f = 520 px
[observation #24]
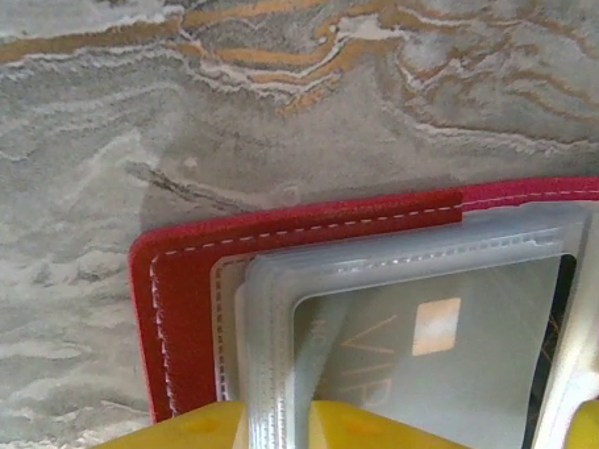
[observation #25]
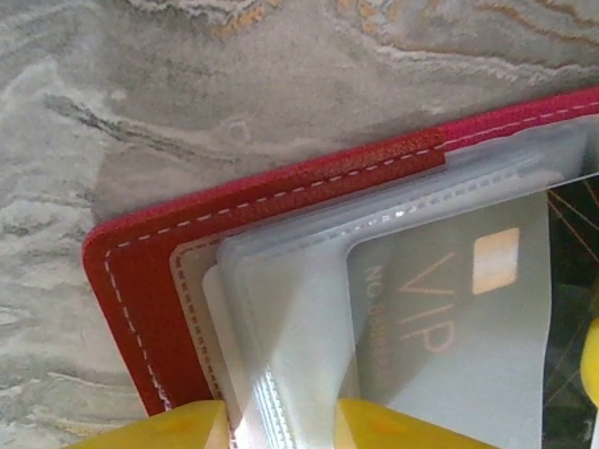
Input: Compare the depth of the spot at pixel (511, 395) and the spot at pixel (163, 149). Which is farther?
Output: The spot at pixel (511, 395)
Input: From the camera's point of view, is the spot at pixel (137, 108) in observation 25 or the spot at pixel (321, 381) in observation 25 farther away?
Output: The spot at pixel (321, 381) in observation 25
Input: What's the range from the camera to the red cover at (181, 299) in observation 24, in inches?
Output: ~3.2 inches
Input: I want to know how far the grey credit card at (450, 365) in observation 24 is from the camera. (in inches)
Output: ~3.8 inches
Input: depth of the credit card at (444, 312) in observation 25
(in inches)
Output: ~3.7 inches
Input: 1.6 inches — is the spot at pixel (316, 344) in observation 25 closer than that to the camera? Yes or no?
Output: No
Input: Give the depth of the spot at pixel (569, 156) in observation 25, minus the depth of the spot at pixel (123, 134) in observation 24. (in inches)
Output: 0.8 inches
